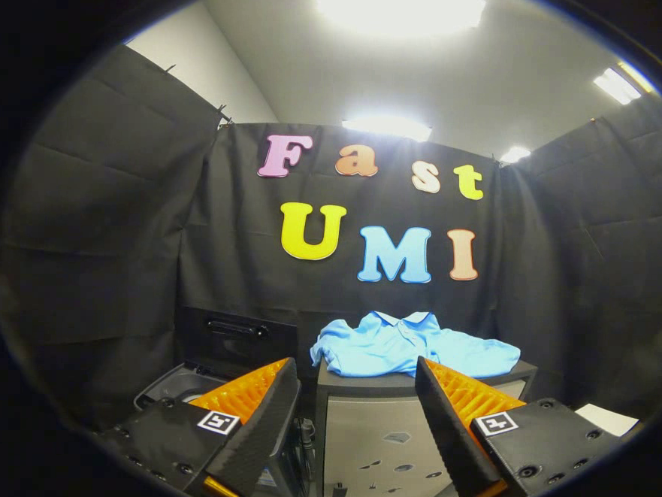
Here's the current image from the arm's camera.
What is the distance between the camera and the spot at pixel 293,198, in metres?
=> About 1.24 meters.
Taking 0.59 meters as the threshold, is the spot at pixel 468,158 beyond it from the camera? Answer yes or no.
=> Yes.
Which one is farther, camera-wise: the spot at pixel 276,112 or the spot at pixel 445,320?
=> The spot at pixel 276,112.
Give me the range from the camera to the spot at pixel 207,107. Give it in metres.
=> About 1.09 meters.
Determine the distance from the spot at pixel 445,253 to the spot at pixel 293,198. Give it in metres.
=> About 0.84 meters.
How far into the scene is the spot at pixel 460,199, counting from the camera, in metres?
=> About 1.21 meters.
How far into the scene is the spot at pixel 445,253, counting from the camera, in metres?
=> About 1.16 meters.
